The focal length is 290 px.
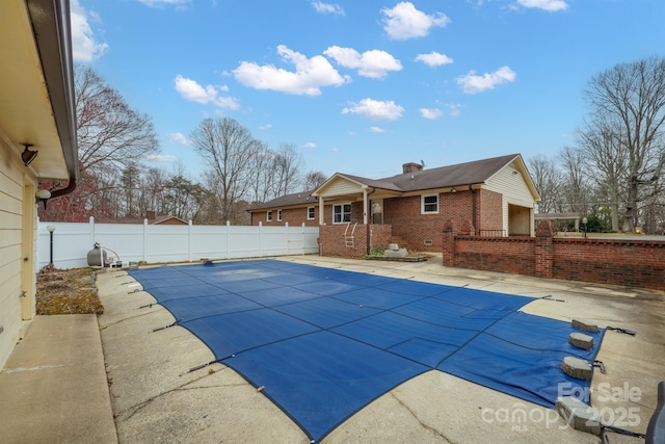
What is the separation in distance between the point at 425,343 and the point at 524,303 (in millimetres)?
3320

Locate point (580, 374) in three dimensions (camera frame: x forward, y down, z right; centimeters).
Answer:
(286, 151, 245)

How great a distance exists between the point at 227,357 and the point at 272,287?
4.15m

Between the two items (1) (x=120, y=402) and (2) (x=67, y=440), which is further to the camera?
(1) (x=120, y=402)

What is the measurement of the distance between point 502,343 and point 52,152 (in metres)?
6.22

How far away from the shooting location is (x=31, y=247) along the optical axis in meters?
4.55

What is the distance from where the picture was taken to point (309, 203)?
821 inches

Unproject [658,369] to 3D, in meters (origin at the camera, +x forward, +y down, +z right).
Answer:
(3.12, 1.59, 3.51)

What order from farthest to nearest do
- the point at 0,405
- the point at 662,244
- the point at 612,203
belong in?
the point at 612,203 → the point at 662,244 → the point at 0,405

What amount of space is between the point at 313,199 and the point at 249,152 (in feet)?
40.2

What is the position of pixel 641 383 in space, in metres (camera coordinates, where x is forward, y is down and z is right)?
(2.85, 1.58, 3.04)

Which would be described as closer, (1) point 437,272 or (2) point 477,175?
(1) point 437,272

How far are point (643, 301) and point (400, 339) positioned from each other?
5974mm

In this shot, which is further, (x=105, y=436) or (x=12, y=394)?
(x=12, y=394)

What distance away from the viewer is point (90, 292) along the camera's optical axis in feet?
22.1

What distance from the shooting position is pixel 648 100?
24.8m

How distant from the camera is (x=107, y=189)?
1988 centimetres

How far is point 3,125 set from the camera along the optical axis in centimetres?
274

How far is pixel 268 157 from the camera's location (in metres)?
32.2

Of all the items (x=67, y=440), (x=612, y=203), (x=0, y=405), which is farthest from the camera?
(x=612, y=203)

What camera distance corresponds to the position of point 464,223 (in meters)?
11.2

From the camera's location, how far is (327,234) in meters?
16.2

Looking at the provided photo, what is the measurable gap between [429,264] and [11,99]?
1154cm
